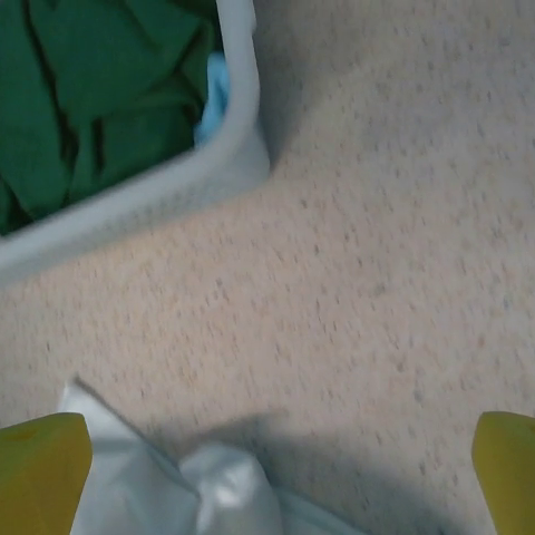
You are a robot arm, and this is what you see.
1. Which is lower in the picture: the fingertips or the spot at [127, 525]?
The spot at [127, 525].
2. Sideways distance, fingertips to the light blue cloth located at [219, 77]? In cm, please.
3.1 cm left.
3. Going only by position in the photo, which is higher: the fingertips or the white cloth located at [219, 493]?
The fingertips.
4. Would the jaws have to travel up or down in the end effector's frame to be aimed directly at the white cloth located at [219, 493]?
Down.
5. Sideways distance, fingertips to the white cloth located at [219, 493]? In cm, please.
3.2 cm left.
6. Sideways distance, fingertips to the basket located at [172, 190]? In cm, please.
4.8 cm left.
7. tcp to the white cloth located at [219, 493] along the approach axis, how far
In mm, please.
90 mm.
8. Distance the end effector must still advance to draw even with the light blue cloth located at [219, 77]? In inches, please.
7.0 in.
